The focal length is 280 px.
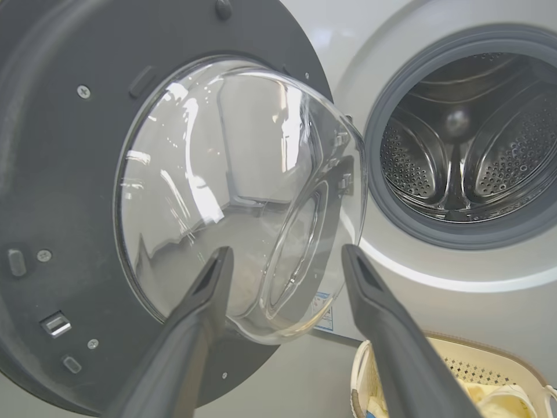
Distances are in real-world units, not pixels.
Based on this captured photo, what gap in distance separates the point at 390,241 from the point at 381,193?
3.96 inches

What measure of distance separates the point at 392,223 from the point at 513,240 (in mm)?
192

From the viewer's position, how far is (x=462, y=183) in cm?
77.1

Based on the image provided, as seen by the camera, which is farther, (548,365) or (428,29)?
(548,365)

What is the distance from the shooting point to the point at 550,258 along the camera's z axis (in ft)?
1.43

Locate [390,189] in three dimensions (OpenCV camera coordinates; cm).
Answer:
(21.1, -3.5, 53.5)

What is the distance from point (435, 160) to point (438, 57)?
41.9cm

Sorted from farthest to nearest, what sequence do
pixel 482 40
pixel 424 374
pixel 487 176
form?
pixel 487 176
pixel 482 40
pixel 424 374

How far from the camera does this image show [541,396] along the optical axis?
394 millimetres

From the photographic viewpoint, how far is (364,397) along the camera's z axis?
465mm

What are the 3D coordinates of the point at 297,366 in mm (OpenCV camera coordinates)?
(45, 367, 639)

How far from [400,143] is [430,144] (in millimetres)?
80

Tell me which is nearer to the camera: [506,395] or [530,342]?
[506,395]

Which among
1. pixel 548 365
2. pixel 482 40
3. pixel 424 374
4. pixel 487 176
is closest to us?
pixel 424 374

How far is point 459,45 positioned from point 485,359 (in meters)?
0.52

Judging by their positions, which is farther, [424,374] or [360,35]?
[360,35]

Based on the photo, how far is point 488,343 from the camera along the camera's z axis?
516 millimetres

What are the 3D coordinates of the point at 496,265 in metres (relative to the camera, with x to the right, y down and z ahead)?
(0.380, 0.098, 0.477)

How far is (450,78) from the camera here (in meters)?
0.65

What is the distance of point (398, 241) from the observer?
544 millimetres

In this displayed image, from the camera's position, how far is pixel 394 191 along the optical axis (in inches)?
21.18

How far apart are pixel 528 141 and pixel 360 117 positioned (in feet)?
1.61

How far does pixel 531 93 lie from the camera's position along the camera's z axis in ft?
2.08
